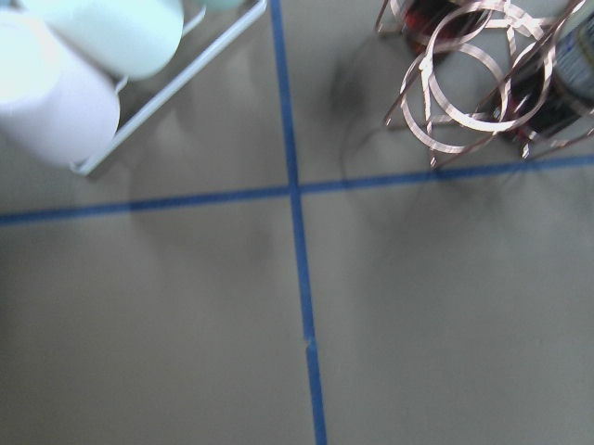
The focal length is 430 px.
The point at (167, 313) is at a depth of 0.377 meters.
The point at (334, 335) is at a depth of 0.382 meters.
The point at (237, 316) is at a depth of 0.380 meters.
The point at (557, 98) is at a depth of 0.319 meters.
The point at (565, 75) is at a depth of 0.293 meters.
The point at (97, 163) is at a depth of 0.385 meters.
